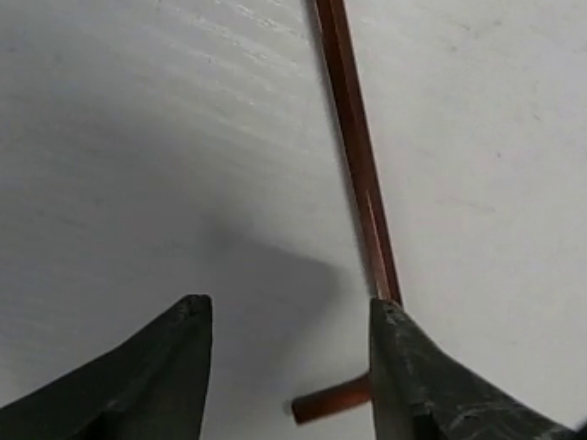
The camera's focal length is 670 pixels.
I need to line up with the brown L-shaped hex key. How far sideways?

Right: 0.5 inches

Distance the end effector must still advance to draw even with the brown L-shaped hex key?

~1.2 inches

